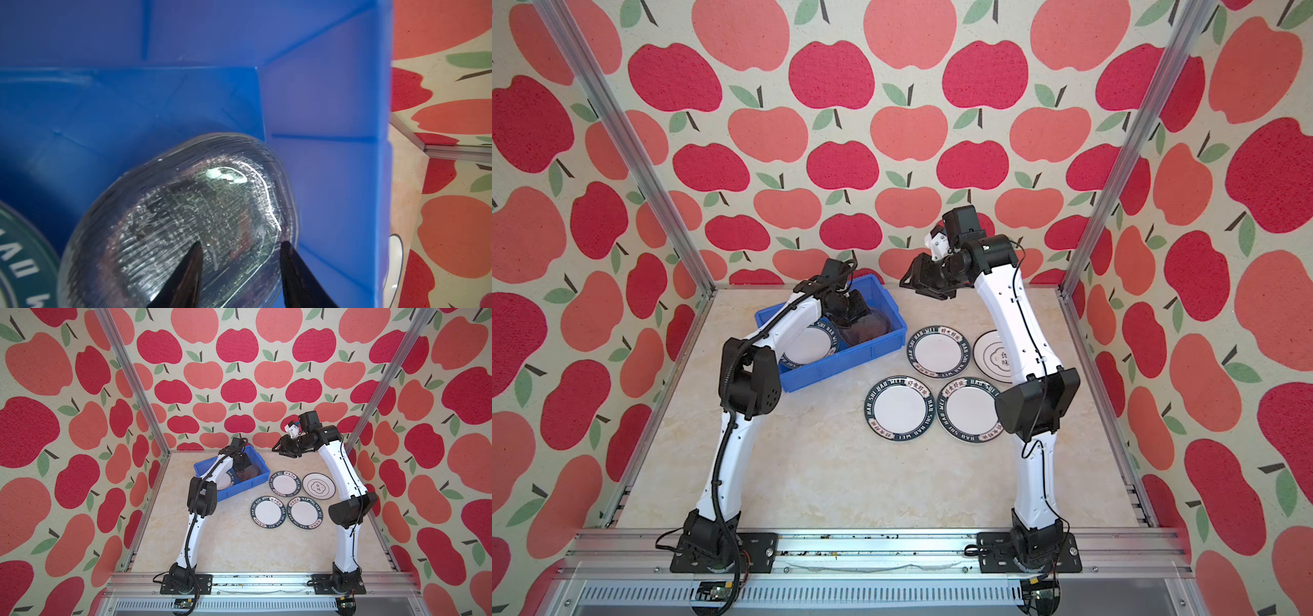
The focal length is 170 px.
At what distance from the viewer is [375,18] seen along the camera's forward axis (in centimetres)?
7.8

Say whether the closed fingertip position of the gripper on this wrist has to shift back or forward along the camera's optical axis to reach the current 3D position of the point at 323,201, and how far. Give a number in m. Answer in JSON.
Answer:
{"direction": "forward", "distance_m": 0.029}

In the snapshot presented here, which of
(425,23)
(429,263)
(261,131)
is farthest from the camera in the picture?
(429,263)

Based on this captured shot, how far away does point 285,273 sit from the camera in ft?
0.271

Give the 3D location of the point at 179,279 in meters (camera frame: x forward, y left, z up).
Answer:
(0.067, 0.025, -0.046)

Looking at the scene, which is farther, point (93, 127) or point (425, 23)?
point (425, 23)

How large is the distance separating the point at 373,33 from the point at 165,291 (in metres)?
0.133

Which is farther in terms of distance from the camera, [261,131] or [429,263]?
[429,263]

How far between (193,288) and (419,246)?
709 mm

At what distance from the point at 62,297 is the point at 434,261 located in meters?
0.753

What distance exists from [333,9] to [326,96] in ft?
0.130

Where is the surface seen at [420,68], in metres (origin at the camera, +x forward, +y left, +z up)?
(0.242, -0.251, 0.108)

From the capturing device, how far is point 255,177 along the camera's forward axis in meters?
0.133

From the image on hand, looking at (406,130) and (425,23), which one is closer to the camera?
(425,23)

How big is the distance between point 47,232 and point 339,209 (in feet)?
0.567

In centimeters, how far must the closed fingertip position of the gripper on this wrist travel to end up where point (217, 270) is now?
4.9

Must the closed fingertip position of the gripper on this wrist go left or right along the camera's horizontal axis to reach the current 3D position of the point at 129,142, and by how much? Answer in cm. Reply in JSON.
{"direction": "left", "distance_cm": 7.2}

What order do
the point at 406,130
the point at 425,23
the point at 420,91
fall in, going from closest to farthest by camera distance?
1. the point at 425,23
2. the point at 420,91
3. the point at 406,130

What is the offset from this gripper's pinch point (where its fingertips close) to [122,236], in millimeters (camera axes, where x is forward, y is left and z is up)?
(3, 67, 6)

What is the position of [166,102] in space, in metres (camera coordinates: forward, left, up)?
(0.120, 0.053, 0.031)

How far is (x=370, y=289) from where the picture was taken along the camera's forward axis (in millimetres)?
111

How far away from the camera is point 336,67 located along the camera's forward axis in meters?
0.095

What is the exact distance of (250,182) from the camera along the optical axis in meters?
0.134

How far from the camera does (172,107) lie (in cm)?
12.2

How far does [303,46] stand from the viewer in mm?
108

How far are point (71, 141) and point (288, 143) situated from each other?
140 millimetres

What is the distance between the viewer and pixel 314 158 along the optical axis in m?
0.122
